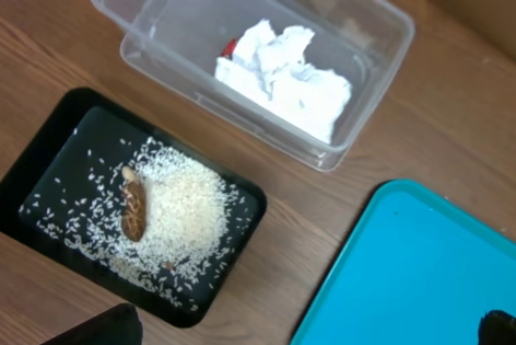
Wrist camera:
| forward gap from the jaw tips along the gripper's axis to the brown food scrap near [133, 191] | 12.0 inches |
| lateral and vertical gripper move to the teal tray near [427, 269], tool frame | 6.2 inches to the right, then 9.0 inches down |
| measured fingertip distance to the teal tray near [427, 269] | 16.8 inches |
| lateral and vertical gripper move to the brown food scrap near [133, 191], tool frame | 8.2 inches to the left, then 4.1 inches down |
